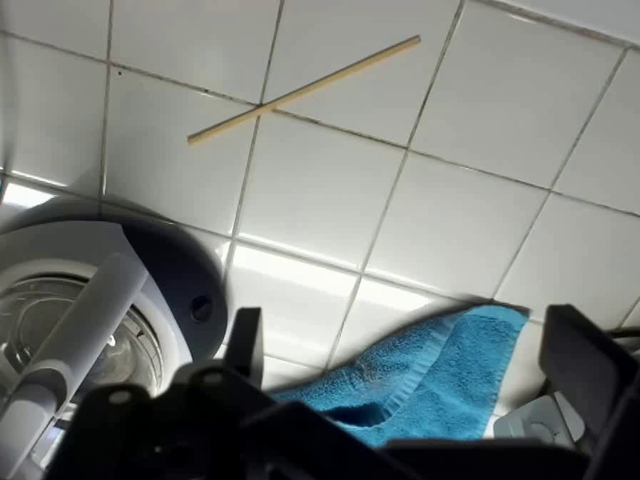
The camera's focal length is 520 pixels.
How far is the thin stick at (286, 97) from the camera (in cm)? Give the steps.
Actual size ≈ 17.7 cm
Edge pixels: (187, 141), (420, 38)
Size in pixels = √((420 - 187)² + (141 - 38)²) = 255 px
Depth = focal length × actual size / size in pixels = 520 × 17.7 / 255 = 36.1 cm
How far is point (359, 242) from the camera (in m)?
0.416
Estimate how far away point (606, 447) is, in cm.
8.5
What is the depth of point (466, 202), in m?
0.389
